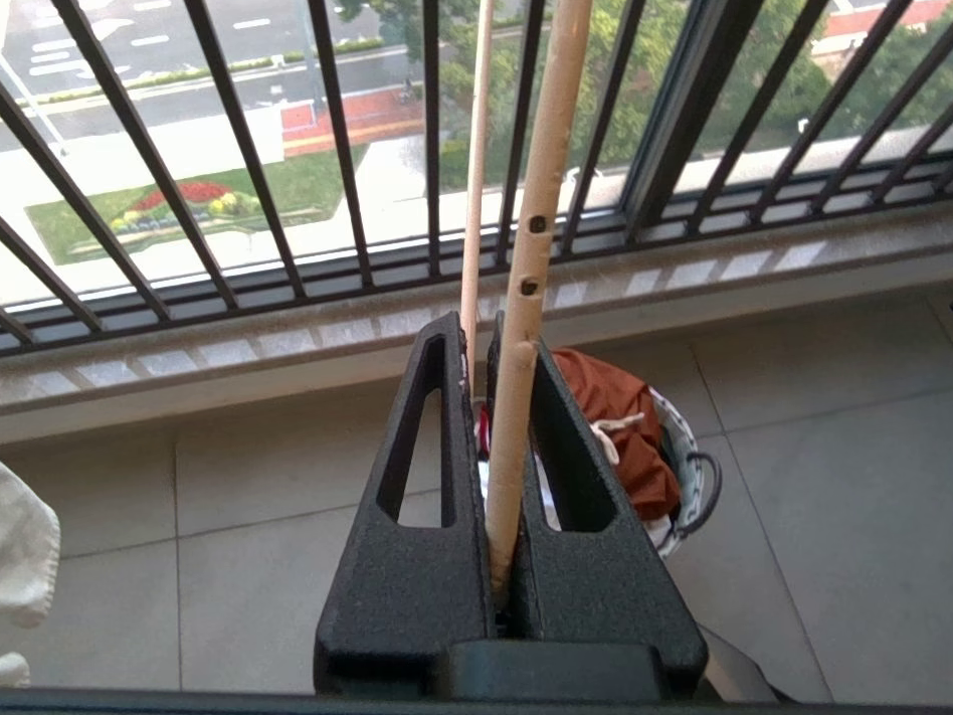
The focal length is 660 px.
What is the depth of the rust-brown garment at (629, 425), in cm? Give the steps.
Real size ≈ 26.2 cm
Edges: (593, 358), (674, 508)
Apparent size = √((674 - 593)² + (508 - 358)²) = 170 px
Distance = focal length × real size / apparent size = 660 × 26.2 / 170 = 101.7 cm
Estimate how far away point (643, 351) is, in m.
1.49
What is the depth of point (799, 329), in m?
1.50
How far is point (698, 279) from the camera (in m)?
1.28
